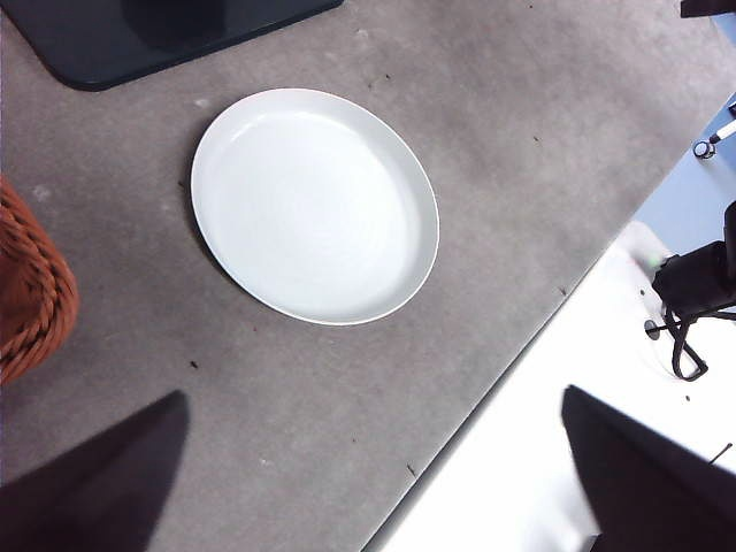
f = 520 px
Prompt: What's the sideways direction that gets the gripper clear of the basket at 39,298?
Response: right

Prompt: Does moving the basket at 39,298 to where the plate at 313,200 is mean moving it farther from the camera or closer to the camera?
Response: farther

Prompt: Consider the basket at 39,298. Is the plate at 313,200 to its right or its left in the image?
Response: right

Prompt: Toward the plate at 313,200, does the basket at 39,298 need to move up or down in the image?
Response: up

